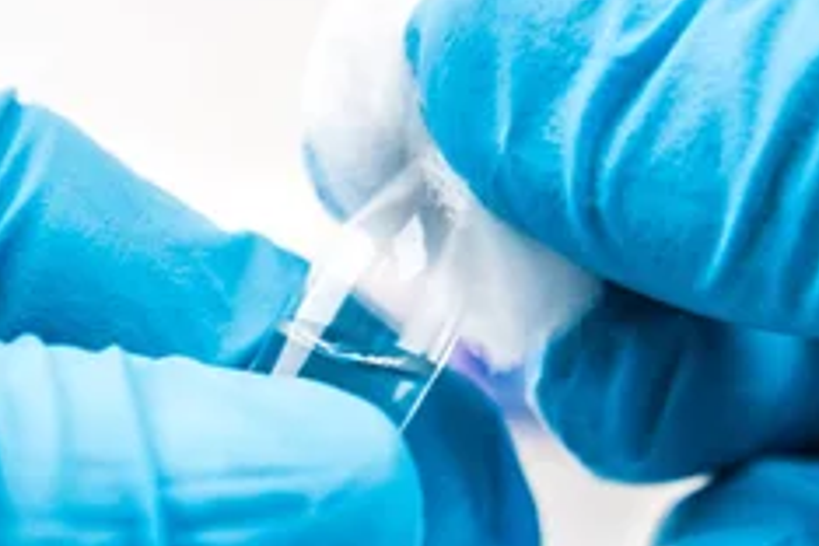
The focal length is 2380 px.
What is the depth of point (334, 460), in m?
0.147
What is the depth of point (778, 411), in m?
0.187
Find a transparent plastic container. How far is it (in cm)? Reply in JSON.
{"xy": [362, 355], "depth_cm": 17.2}
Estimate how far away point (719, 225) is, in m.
0.161
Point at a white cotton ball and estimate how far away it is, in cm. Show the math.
Pixel: (400, 141)
Edge pixels: (320, 33), (544, 344)
Size in the image = sqrt((544 - 320)**2 + (344 - 33)**2) = 383 px
True size ~ 2.8 cm
Depth = focal length * true size / size in the image = 2380 * 2.8 / 383 = 17.4 cm
